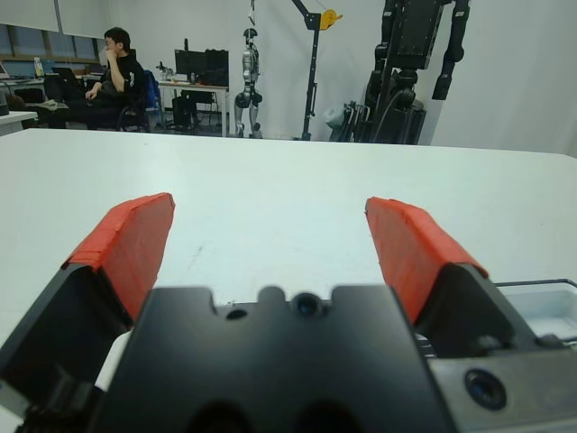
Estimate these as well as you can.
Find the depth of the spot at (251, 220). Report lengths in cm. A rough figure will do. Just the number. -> 29
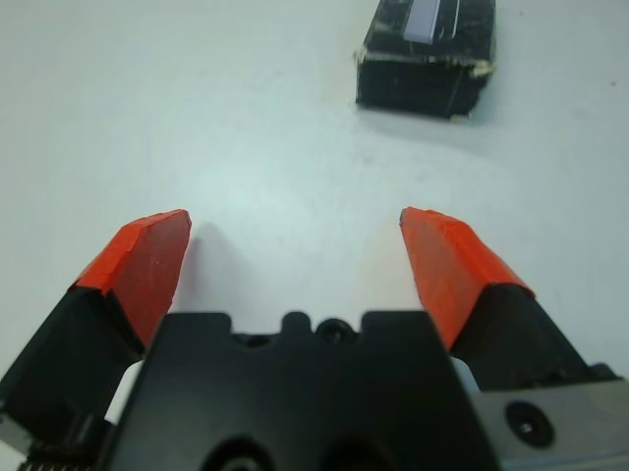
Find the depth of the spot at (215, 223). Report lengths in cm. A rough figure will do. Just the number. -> 15
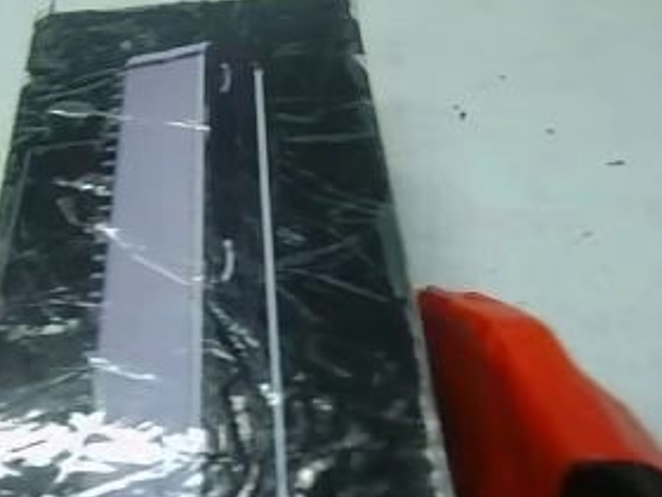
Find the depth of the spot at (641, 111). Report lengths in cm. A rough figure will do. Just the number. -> 17
